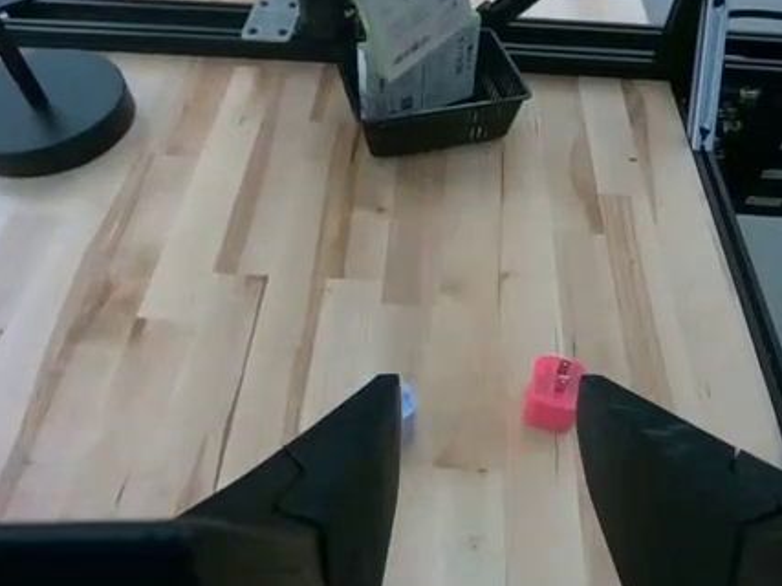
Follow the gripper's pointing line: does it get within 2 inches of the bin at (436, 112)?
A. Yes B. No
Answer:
A
